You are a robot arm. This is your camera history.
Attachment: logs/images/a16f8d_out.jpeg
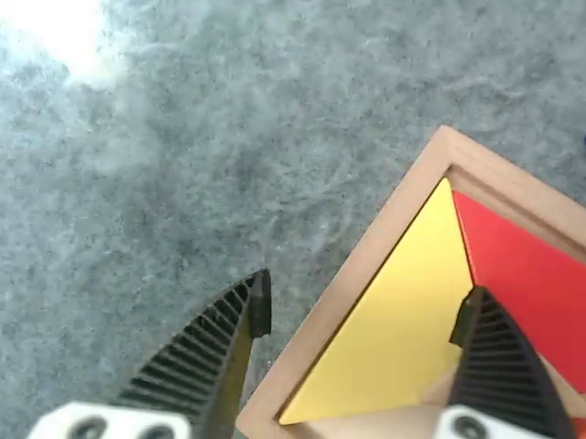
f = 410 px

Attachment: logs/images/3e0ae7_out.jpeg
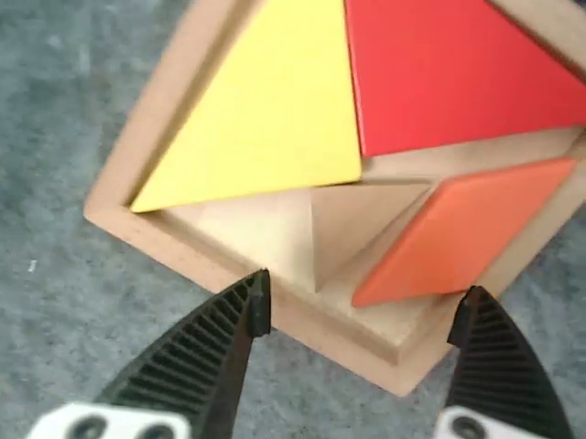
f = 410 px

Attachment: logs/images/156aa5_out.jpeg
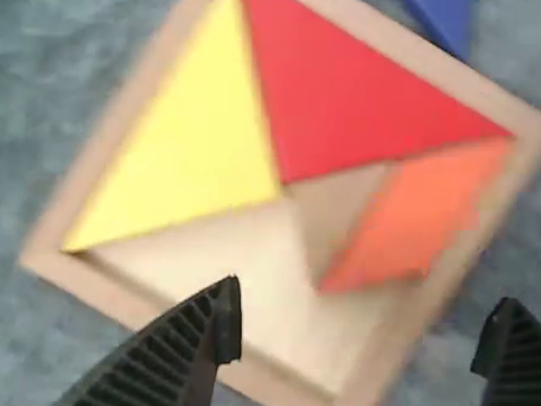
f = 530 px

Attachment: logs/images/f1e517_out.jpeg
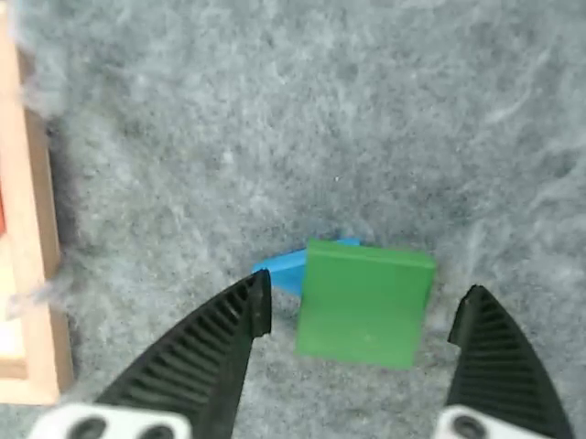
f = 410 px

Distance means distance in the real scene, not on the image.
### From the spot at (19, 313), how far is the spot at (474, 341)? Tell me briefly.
Approximately 5.3 in.

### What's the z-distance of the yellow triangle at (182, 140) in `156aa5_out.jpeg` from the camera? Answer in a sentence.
It's 6.5 in away.

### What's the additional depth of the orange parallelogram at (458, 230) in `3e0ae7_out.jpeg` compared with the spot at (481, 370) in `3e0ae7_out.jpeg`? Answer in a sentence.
I'd say 1.3 in.

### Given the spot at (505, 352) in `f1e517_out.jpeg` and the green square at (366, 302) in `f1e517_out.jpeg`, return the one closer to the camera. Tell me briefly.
The spot at (505, 352) in `f1e517_out.jpeg`, I think.

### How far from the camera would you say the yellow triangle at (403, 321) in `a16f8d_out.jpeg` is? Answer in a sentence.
I'd say 5.2 in.

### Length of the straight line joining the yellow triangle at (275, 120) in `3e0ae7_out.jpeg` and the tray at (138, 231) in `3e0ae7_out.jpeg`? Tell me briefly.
2.1 in or so.

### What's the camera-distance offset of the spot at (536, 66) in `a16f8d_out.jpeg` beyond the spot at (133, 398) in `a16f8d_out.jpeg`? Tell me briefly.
by 2.3 in

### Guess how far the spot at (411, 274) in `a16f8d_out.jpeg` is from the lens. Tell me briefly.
About 5.2 in from the camera.

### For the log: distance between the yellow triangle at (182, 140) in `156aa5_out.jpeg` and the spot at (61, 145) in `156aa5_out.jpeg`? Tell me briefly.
1.6 in

